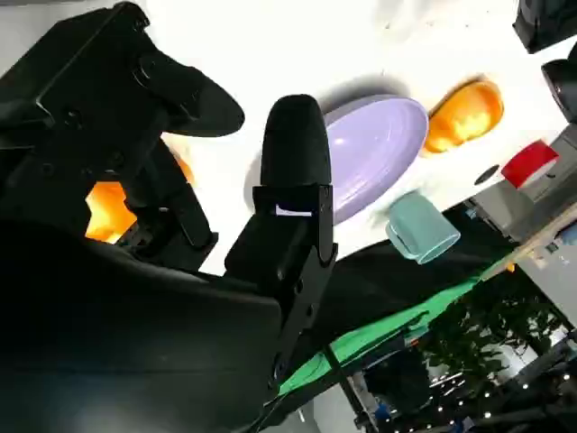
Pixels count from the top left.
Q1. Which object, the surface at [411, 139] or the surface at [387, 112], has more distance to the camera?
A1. the surface at [411, 139]

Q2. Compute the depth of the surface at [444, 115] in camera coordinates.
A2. 37.9 centimetres

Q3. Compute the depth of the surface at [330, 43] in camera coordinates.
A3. 24.6 centimetres

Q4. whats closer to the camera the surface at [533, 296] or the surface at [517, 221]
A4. the surface at [517, 221]

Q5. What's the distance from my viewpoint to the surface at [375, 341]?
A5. 111.7 centimetres

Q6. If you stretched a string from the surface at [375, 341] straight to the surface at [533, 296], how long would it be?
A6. 357.9 centimetres

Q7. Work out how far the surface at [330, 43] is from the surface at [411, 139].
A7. 17.0 centimetres

